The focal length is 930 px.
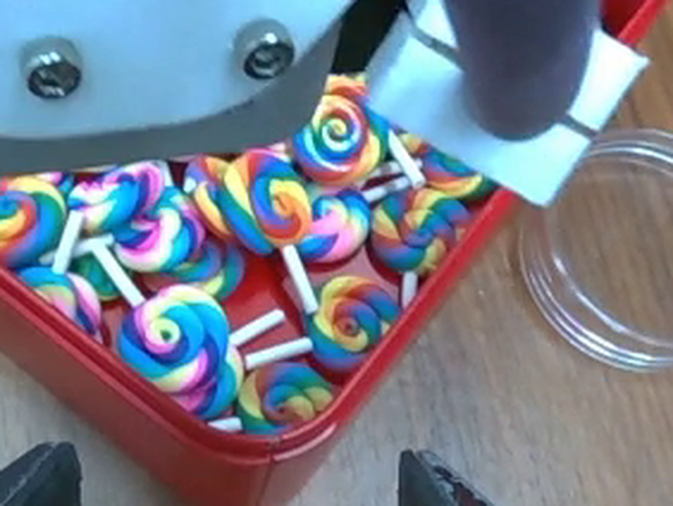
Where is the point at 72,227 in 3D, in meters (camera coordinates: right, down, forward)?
(-0.065, -0.006, 0.226)

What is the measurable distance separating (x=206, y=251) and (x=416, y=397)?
0.065 m

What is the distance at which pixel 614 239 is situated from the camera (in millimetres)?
262

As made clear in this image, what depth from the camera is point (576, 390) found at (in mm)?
241

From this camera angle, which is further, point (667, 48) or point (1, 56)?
point (667, 48)

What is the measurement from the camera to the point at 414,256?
24.2 centimetres

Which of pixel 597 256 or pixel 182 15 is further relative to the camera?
pixel 597 256

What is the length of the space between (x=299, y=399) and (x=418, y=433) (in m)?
0.031

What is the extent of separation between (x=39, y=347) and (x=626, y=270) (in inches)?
6.20

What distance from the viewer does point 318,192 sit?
0.792 feet

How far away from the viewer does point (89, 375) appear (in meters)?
0.178

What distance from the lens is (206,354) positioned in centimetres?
22.1

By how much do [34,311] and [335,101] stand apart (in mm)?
105

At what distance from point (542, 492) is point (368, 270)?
0.231 feet

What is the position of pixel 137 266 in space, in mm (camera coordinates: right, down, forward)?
(-50, 3, 230)

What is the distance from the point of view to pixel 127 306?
22.8cm

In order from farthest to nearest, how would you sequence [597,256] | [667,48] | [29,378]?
1. [667,48]
2. [597,256]
3. [29,378]

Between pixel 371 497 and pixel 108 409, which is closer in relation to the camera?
pixel 108 409

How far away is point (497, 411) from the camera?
0.773 feet

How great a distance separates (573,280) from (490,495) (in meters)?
0.065

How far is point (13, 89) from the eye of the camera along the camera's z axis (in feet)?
0.265

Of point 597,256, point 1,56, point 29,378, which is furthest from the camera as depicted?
point 597,256

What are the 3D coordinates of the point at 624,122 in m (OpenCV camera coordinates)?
(0.084, -0.038, 0.281)
